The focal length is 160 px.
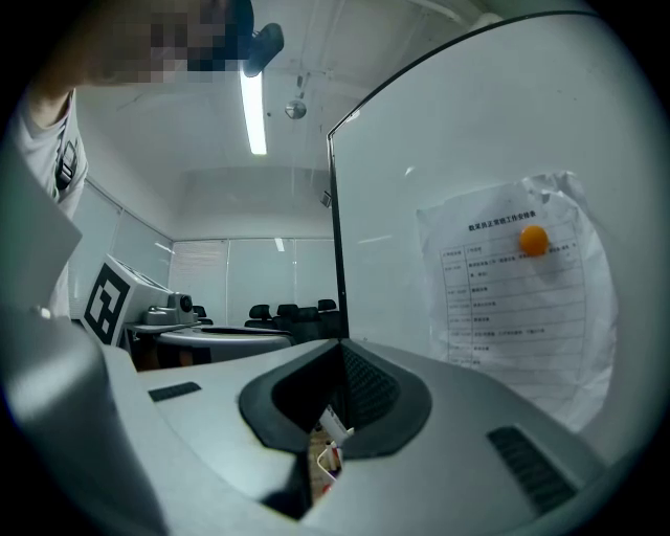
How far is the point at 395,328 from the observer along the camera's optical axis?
20.9 centimetres

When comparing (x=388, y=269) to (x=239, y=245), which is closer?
(x=388, y=269)

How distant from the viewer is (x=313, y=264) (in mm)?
2749

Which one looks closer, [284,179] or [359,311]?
[359,311]

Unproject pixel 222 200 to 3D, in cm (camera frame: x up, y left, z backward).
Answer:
(121.5, 215.7, -245.4)

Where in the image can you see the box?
(333,424)

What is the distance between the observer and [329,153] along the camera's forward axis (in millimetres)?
378

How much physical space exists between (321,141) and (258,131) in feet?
3.82

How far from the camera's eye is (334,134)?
368 millimetres

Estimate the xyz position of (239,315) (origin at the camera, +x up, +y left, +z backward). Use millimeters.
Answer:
(-815, 1598, -2261)

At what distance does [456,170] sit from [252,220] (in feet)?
9.95

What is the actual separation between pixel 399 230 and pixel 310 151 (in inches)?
109.78

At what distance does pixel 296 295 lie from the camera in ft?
8.42

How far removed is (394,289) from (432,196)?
0.451 feet

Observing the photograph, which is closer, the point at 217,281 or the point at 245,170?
the point at 217,281

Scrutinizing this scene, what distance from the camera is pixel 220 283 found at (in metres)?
2.27

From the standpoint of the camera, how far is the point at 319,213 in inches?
116.83

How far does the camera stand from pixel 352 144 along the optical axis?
310mm
